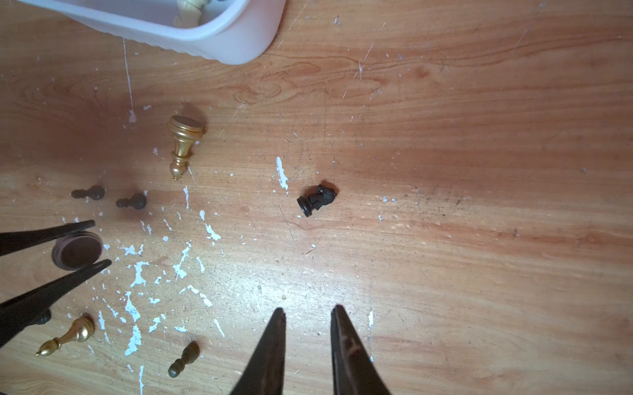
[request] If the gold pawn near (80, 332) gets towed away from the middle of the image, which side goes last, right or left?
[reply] right
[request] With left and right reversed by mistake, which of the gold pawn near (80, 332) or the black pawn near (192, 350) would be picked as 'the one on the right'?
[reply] the gold pawn
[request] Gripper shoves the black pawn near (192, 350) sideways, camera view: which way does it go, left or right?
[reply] left
